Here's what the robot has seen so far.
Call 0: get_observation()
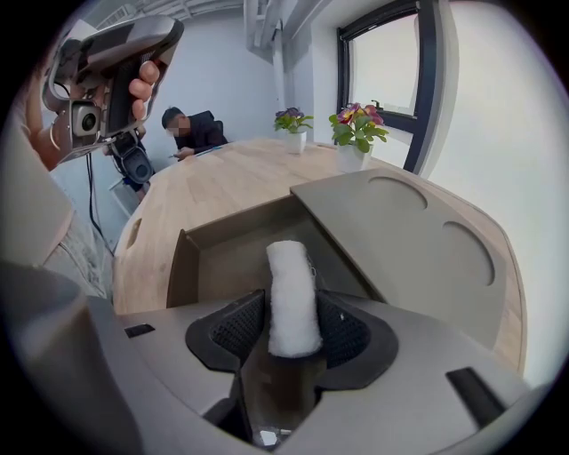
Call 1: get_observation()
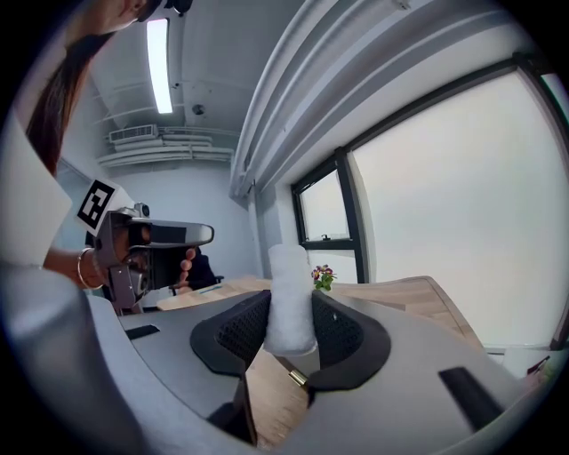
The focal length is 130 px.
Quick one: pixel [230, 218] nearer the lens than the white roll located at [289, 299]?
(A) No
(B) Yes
(A)
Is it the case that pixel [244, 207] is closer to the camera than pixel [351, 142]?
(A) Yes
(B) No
(B)
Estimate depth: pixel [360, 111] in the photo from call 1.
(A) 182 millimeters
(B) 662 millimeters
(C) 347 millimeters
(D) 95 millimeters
(B)
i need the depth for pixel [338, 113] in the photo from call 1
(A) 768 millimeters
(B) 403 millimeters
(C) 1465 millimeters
(A)
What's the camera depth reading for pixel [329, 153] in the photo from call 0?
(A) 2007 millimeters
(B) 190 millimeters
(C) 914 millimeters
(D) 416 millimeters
(D)
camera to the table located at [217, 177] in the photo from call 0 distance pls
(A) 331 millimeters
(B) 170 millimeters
(A)
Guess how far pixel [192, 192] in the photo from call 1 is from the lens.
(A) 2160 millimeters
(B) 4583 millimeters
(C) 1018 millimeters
(A)
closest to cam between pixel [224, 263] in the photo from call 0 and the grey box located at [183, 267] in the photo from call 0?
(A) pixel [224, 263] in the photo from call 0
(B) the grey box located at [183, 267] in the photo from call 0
(B)
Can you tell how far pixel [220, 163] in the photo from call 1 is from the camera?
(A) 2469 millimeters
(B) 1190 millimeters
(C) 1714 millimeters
(A)
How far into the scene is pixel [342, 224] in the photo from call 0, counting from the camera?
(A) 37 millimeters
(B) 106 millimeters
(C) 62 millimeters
(B)
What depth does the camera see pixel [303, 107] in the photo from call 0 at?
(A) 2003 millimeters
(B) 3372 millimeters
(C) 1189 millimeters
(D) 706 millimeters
(C)
